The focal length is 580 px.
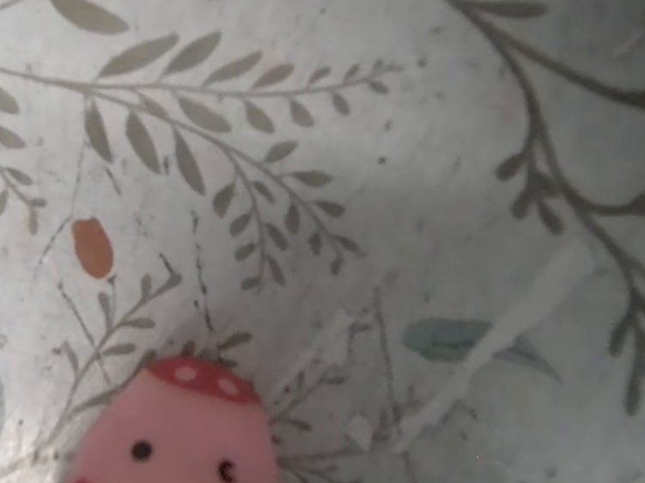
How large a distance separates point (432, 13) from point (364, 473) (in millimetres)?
69

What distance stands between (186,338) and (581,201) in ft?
0.209

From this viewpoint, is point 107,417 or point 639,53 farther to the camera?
point 639,53

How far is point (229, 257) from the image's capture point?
0.092 meters

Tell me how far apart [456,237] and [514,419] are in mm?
29

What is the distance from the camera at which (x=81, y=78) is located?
0.278 feet

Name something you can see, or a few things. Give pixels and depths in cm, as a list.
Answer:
- pink pig toy [170, 482]: 7.1 cm

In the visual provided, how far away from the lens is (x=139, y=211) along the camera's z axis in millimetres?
89

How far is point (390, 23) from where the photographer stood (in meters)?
0.092

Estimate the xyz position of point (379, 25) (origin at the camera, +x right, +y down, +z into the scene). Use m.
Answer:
(0.007, -0.031, 0.092)

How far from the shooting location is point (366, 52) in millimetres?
92

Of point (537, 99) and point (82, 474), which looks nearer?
point (82, 474)

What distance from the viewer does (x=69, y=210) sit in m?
0.087

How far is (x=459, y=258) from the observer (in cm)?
9.9

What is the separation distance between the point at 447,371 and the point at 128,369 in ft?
0.168

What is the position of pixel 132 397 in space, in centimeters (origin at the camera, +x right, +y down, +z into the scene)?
(-2.7, 2.1, 7.9)

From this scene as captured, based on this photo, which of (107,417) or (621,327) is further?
(621,327)

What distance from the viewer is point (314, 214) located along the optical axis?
3.70 inches
